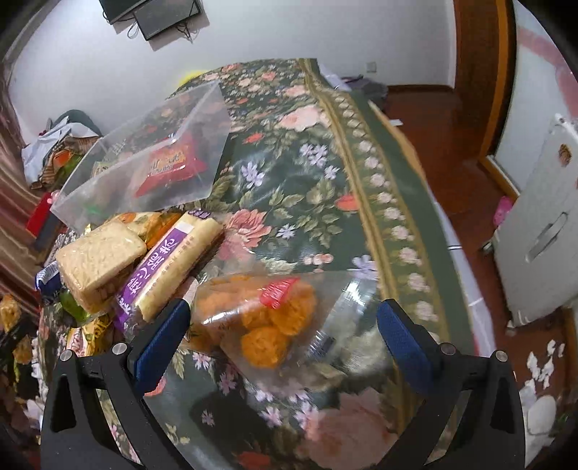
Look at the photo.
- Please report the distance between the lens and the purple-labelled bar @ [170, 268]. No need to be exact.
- 14 centimeters
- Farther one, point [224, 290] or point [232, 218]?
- point [232, 218]
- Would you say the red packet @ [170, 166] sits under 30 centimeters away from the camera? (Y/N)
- Y
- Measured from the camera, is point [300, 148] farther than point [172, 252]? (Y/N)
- Y
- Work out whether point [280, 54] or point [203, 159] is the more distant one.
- point [280, 54]
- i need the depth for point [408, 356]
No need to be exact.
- 7 centimeters
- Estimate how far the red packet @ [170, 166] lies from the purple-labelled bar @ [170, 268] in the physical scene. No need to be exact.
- 8 centimeters
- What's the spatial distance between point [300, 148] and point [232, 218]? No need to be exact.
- 9 centimeters
